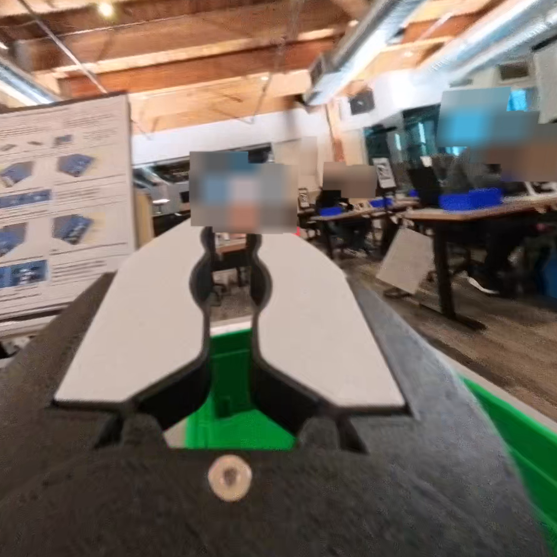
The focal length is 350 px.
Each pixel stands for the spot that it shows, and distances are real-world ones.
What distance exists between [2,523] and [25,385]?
25 mm

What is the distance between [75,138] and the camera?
1.961ft

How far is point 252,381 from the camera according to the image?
0.263 ft

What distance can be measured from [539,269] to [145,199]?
10.083ft

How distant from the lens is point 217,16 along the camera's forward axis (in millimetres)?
3913

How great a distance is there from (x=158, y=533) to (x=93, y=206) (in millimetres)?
613

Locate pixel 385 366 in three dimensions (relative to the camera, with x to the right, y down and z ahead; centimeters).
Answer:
(2.1, 1.7, 7.8)

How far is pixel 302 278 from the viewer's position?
0.322 ft

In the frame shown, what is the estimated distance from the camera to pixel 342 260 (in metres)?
5.152

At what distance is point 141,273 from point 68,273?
0.519m

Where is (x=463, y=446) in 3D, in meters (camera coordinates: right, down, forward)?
(0.030, 0.027, 0.068)

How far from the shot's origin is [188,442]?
0.297m

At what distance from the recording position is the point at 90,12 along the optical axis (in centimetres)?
334.8

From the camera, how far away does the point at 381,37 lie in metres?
3.917

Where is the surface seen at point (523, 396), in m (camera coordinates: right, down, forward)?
(0.982, 0.456, 1.681)

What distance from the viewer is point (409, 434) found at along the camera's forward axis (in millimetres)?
68
